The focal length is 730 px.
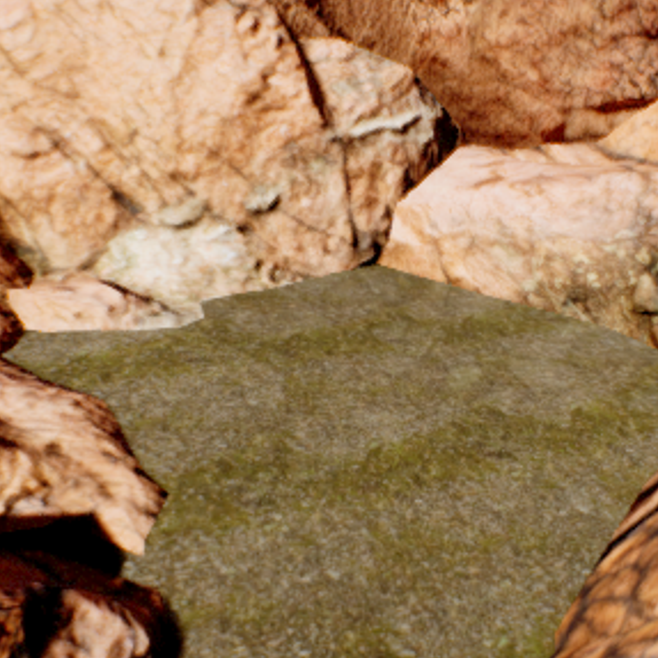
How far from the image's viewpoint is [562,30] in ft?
47.1

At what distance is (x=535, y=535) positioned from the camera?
7.60 m

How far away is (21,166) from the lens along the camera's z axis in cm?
1257

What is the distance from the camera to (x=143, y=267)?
12.3 m

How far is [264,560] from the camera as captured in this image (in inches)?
281

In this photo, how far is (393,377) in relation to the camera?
1035 centimetres

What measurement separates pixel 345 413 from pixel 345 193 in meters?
5.61

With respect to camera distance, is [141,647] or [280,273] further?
[280,273]

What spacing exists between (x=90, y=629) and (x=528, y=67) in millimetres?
13166

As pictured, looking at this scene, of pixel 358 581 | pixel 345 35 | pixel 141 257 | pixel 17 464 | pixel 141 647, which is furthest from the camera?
pixel 345 35

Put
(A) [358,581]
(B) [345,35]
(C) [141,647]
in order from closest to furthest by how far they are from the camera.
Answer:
(C) [141,647], (A) [358,581], (B) [345,35]

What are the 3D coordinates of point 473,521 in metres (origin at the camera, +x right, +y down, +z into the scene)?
(1.59, 2.10, 7.75)

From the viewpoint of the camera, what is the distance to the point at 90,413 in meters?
8.88

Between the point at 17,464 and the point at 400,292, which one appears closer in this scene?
the point at 17,464

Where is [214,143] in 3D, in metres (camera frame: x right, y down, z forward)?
(-1.89, -3.18, 13.14)

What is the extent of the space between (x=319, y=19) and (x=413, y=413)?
29.5 feet

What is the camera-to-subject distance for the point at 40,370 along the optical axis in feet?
33.1

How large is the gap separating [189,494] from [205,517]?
404 millimetres

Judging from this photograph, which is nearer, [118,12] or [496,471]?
[496,471]

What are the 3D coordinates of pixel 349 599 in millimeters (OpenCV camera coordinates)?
(218, 2512, 6751)

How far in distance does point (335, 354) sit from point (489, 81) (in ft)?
25.1

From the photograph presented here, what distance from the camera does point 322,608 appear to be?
663cm

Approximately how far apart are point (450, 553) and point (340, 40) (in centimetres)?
1119
